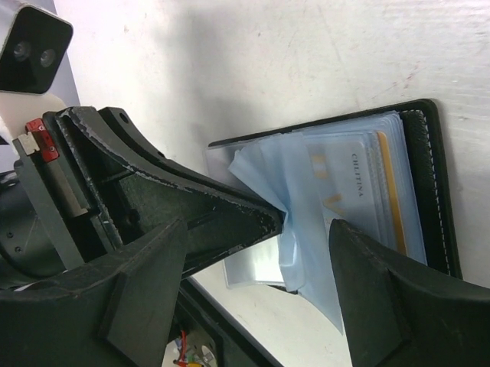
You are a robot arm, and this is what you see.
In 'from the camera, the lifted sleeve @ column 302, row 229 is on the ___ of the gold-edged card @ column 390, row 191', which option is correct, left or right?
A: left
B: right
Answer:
A
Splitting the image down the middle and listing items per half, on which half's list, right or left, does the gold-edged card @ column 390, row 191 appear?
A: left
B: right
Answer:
B
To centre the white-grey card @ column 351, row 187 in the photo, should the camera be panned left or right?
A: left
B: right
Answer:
B
